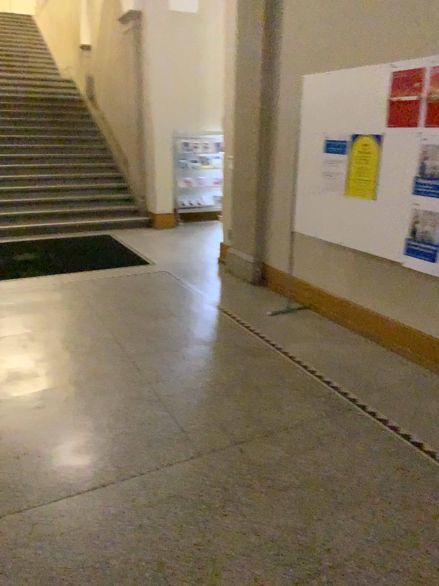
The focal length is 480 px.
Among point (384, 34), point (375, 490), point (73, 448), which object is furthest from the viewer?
point (384, 34)

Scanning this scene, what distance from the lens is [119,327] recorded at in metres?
3.92

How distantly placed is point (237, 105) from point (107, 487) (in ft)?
12.9

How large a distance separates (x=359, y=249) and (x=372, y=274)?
0.43 metres

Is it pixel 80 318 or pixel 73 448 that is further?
pixel 80 318

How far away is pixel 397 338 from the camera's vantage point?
3484 mm

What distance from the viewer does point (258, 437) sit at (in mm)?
2543

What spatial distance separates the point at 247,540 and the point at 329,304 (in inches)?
99.2

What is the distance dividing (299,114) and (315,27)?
2.43 ft

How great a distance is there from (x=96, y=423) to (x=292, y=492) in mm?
1115

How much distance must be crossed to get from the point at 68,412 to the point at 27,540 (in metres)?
0.90

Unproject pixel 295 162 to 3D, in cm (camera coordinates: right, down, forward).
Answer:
(65, -105, 412)

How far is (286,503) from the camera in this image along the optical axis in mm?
2082

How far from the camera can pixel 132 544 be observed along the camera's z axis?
1860mm

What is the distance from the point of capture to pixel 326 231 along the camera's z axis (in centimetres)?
364

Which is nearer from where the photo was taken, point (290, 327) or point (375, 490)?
point (375, 490)

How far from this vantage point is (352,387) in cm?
306

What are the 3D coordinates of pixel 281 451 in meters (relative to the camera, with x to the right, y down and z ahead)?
(0.31, 0.82, 2.43)

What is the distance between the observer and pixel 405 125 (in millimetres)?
2885

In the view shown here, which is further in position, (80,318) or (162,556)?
(80,318)

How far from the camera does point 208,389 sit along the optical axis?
9.88 feet

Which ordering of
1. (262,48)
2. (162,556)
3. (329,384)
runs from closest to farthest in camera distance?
(162,556) → (329,384) → (262,48)

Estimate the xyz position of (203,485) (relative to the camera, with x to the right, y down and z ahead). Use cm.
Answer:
(-7, 89, 218)
